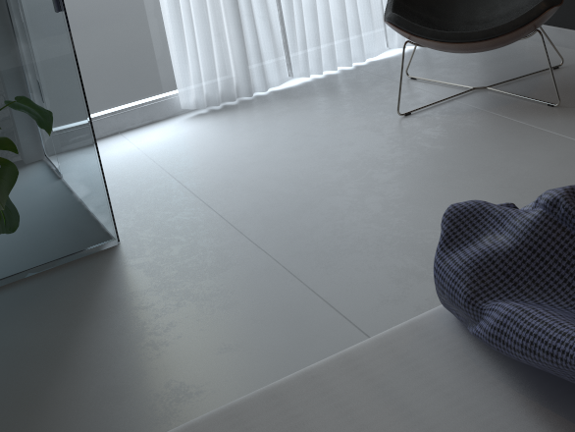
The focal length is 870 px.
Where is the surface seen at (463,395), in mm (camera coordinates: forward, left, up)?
(1365, -267, -267)

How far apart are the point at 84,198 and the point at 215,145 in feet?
3.17

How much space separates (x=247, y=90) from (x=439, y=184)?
1.55 metres

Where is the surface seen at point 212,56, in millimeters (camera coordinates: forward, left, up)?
(4198, 370, 778)

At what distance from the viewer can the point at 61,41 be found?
9.04 feet

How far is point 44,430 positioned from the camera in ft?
7.24

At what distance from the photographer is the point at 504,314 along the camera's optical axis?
1311 mm

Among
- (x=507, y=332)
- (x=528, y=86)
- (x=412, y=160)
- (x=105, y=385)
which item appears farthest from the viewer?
(x=528, y=86)

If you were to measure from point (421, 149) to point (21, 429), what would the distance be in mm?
1840

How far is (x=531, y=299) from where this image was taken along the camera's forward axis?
1.37 m

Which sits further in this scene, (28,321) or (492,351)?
(28,321)

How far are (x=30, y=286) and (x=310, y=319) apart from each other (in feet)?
3.30

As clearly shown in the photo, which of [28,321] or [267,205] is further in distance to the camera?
[267,205]

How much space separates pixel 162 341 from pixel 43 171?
2.55 feet

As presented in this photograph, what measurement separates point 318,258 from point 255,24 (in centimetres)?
189

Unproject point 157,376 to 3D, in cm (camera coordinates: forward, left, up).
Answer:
(233, 33, -41)

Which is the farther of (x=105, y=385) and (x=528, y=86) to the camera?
(x=528, y=86)

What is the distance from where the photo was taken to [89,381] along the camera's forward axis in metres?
2.36

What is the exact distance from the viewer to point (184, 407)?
2192 mm

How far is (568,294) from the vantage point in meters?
1.35

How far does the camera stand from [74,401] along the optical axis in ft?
7.52

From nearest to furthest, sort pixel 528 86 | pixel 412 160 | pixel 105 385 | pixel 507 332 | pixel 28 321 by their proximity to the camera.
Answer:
pixel 507 332 → pixel 105 385 → pixel 28 321 → pixel 412 160 → pixel 528 86

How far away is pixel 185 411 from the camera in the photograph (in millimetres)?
2177
